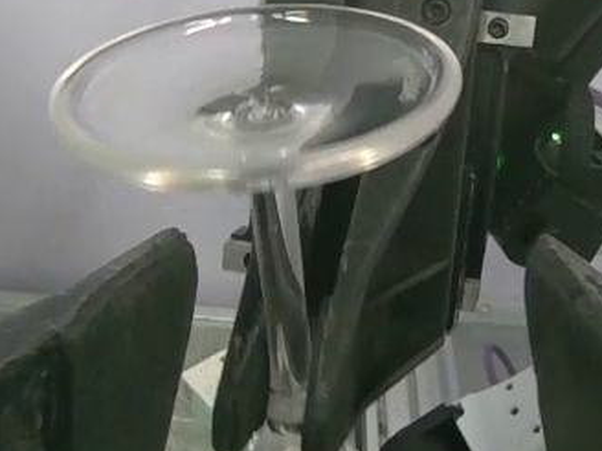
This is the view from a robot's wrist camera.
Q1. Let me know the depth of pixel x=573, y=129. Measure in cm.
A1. 30.9 centimeters

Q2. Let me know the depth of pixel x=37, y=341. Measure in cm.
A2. 9.7 centimeters

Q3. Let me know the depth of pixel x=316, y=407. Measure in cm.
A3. 15.9 centimeters

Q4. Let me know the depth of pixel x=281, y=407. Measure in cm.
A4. 16.5 centimeters

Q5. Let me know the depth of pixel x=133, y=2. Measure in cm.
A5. 63.4 centimeters

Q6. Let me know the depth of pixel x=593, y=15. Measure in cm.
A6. 27.7 centimeters

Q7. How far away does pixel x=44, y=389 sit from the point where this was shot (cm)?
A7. 9.0 centimeters

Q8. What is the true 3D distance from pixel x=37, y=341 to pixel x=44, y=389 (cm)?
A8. 0.9 centimeters

